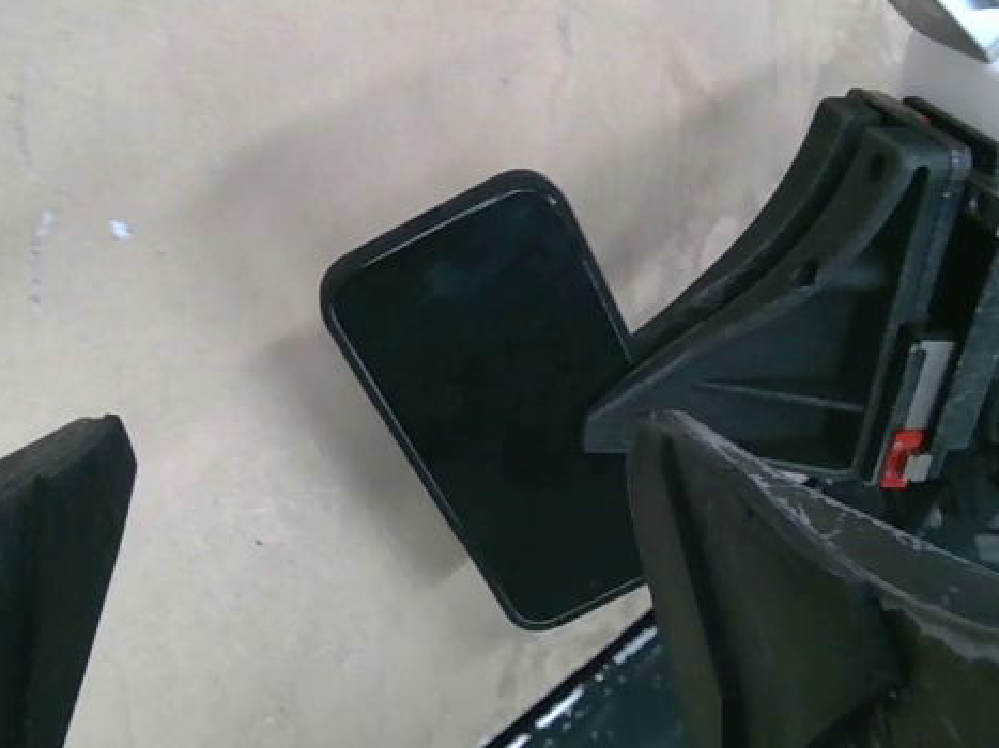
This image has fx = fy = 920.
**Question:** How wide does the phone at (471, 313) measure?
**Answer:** 7.2 cm.

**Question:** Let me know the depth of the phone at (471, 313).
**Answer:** 25.8 cm.

